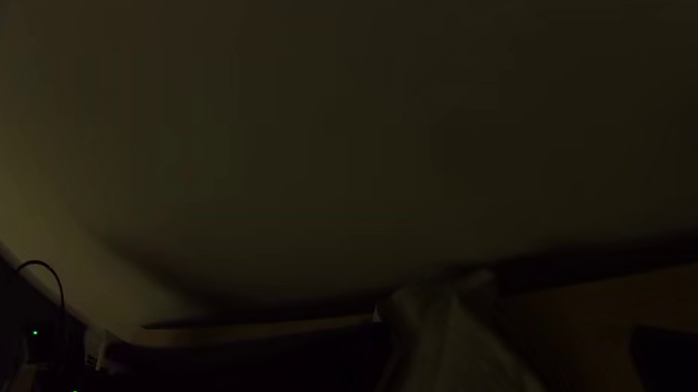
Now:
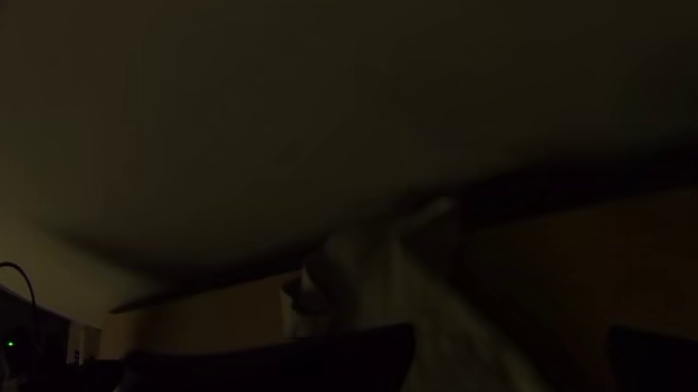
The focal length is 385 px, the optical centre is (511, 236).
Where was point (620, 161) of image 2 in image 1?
[614, 249]
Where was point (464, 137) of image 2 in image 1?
[505, 228]
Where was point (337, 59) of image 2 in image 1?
[431, 171]
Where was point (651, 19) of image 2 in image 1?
[631, 159]
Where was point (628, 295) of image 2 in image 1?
[610, 340]
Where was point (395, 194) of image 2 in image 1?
[449, 263]
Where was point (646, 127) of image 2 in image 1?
[631, 226]
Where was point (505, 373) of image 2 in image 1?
[523, 390]
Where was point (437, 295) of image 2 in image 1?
[479, 334]
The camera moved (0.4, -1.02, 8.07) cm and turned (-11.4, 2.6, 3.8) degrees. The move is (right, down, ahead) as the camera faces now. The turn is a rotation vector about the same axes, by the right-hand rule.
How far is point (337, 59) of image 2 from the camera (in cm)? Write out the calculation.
Match in image 1: (431, 171)
Lens distortion: too large to triangulate
Depth by eye ≈ 11.7 cm
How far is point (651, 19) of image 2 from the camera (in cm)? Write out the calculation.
Match in image 1: (631, 159)
Lens distortion: too large to triangulate
Depth by eye ≈ 11.4 cm
